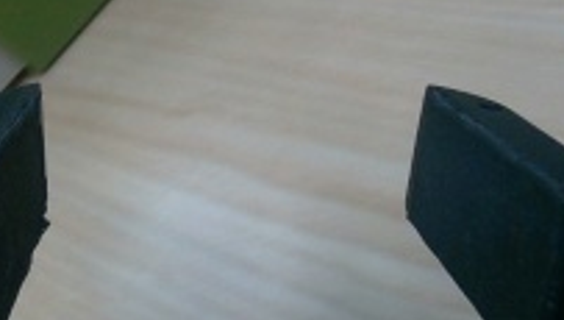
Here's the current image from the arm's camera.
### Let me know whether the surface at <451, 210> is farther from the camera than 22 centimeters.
No

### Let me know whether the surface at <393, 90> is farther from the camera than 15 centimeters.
Yes

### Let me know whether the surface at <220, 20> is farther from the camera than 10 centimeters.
Yes

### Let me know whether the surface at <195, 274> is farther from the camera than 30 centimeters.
No

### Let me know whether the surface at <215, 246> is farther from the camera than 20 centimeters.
No

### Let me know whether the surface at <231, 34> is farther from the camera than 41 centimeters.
No

